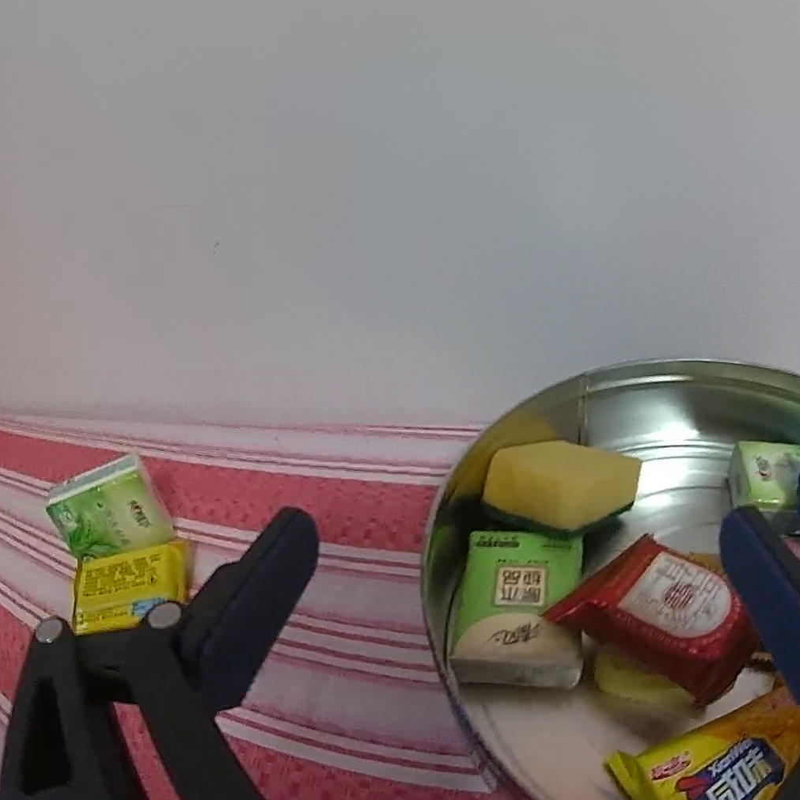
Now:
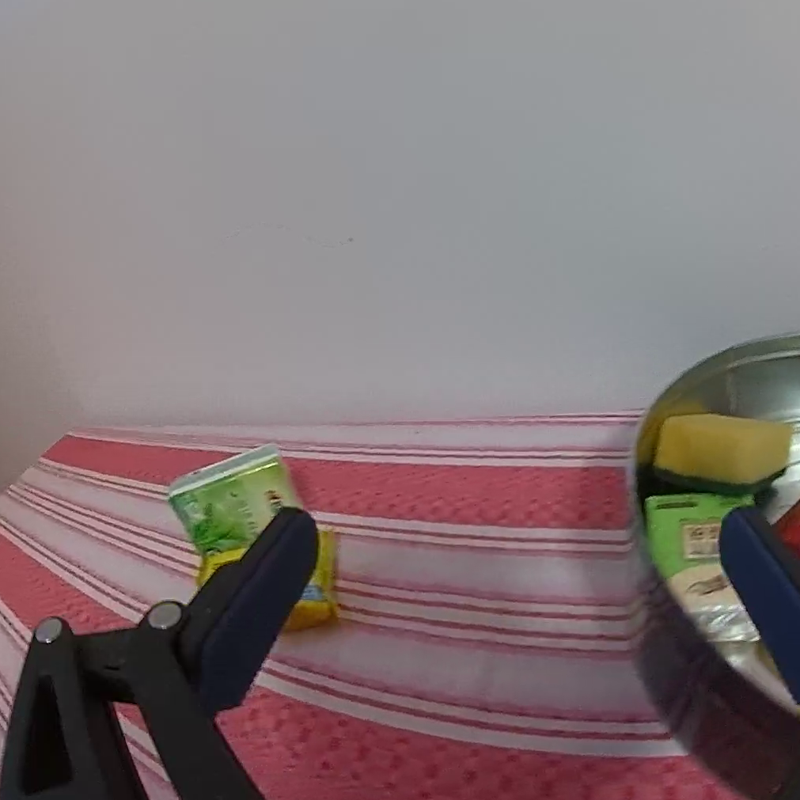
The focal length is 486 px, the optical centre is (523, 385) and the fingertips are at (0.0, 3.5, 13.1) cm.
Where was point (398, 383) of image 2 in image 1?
[261, 389]
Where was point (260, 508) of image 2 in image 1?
[125, 517]
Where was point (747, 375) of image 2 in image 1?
[603, 400]
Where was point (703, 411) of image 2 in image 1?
[548, 437]
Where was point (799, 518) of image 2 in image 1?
[613, 578]
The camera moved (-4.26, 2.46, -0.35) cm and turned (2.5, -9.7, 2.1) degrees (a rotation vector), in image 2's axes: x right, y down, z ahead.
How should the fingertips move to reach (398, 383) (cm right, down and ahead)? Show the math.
Same point in image 1: (261, 389)
Lens distortion: too large to triangulate
Depth ≈ 35.4 cm
Right of the camera ≈ -9.3 cm
Down from the camera ≈ -0.2 cm
From the fingertips = (right, down, depth) - fingertips = (-9.3, -0.2, 35.4) - (0.0, 3.5, 13.1) = (-9.3, -3.7, 22.3) cm
Would closing now pinch that exact spot? no
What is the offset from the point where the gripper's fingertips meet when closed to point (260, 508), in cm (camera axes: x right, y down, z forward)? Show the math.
Same point in image 1: (125, 517)
Lens distortion: too large to triangulate
Depth ≈ 23.3 cm
Right of the camera ≈ -14.4 cm
Down from the camera ≈ 6.7 cm
From the fingertips = (right, down, depth) - fingertips = (-14.4, 6.7, 23.3) - (0.0, 3.5, 13.1) = (-14.4, 3.2, 10.2) cm
Would closing now pinch that exact spot? no
